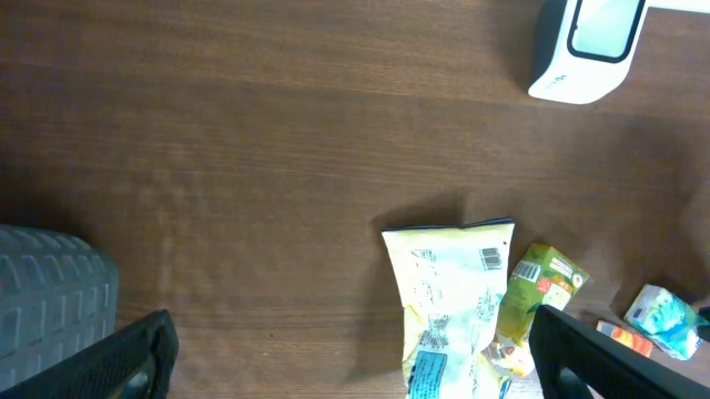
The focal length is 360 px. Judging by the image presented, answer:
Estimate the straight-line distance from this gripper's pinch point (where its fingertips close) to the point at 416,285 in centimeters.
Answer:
28.6

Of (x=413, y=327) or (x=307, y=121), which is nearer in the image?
(x=413, y=327)

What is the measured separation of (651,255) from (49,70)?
727 millimetres

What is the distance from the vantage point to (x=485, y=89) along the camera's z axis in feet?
1.43

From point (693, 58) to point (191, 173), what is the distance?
652 mm

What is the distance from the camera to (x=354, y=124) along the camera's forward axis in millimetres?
414

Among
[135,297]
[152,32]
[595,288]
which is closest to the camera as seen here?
[135,297]

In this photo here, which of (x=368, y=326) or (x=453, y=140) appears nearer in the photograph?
(x=368, y=326)

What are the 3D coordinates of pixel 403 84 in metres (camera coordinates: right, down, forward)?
(0.055, -0.137, 0.425)

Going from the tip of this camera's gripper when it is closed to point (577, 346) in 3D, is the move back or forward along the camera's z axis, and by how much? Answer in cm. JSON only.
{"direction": "back", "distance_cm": 2.0}

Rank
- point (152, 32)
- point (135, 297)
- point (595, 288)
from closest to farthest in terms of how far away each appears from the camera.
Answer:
1. point (135, 297)
2. point (152, 32)
3. point (595, 288)

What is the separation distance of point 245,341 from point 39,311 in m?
0.18

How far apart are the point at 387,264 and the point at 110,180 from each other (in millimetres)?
311

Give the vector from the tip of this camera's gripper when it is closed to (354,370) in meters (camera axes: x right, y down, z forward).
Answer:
(-0.001, 0.151, 0.294)

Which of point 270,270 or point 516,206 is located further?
point 516,206

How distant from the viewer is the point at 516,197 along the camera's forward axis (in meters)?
0.43

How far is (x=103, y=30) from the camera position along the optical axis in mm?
391

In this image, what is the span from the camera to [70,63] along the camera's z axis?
1.260ft

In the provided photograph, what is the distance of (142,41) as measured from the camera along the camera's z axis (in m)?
0.40

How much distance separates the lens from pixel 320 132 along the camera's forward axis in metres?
0.41

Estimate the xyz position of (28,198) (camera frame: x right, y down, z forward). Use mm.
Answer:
(-338, -2, 367)

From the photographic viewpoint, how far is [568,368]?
0.261 feet

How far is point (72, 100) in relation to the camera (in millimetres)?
381

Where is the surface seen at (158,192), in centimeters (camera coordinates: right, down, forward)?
(-21.2, -0.9, 38.3)

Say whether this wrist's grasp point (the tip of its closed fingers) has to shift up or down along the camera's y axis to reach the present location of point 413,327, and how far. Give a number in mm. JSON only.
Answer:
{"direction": "down", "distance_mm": 98}

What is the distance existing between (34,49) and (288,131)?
0.28 m

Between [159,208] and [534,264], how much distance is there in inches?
15.99
